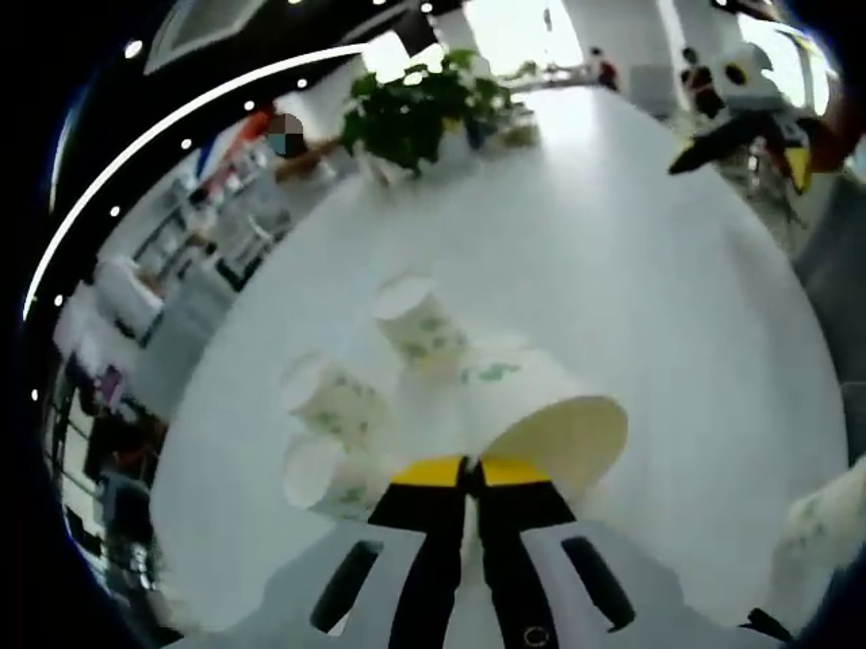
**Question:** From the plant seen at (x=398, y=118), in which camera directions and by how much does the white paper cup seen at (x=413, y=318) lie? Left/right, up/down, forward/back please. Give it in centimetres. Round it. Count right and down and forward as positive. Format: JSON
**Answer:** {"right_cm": 9, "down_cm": 40, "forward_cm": -23}

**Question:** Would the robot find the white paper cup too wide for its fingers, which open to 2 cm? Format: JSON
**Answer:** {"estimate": true}

